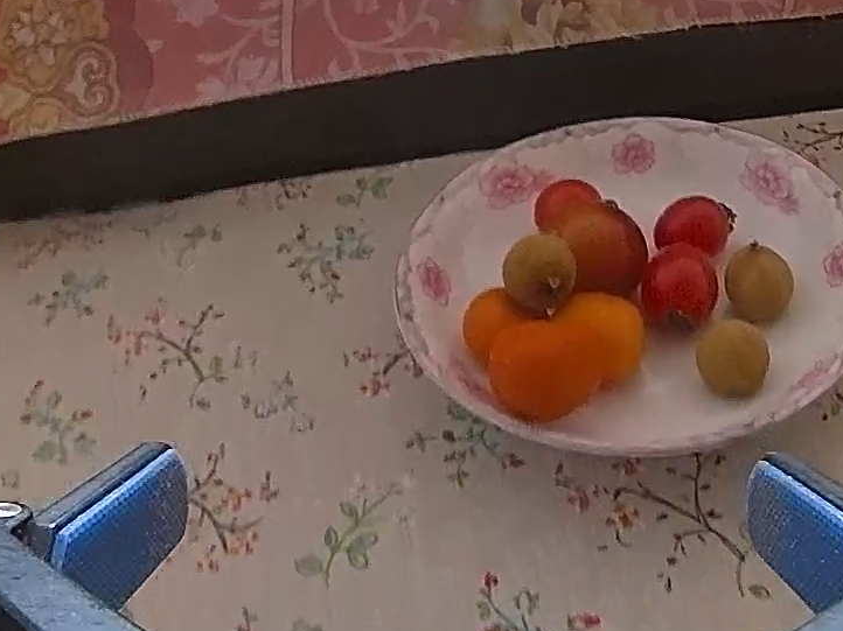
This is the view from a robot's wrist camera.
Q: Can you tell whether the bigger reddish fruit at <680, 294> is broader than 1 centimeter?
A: Yes.
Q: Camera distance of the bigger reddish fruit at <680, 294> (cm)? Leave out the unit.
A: 30.9
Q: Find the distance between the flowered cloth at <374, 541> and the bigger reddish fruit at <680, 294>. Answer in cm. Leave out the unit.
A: 13.8
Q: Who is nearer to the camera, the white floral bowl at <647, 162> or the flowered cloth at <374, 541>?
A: flowered cloth
